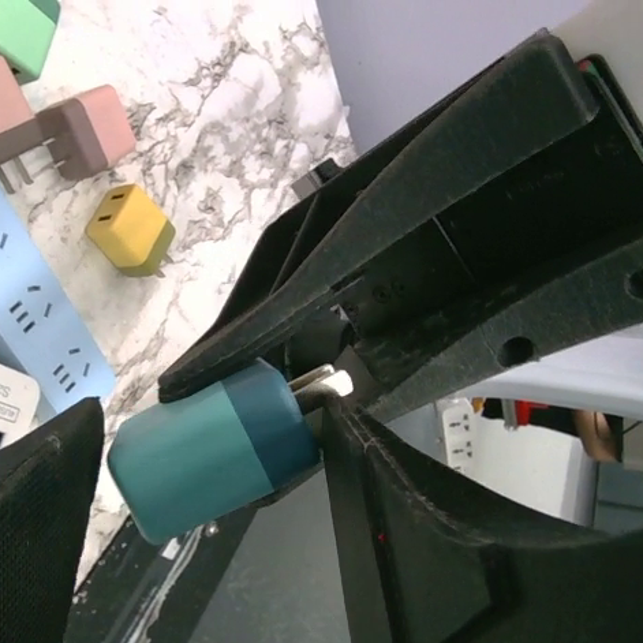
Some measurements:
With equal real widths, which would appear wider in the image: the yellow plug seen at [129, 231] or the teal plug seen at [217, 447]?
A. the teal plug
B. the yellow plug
A. the teal plug
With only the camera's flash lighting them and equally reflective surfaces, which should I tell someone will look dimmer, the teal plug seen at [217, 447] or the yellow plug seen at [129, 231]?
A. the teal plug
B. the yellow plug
B. the yellow plug
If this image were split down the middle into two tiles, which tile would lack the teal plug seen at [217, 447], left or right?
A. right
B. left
A. right
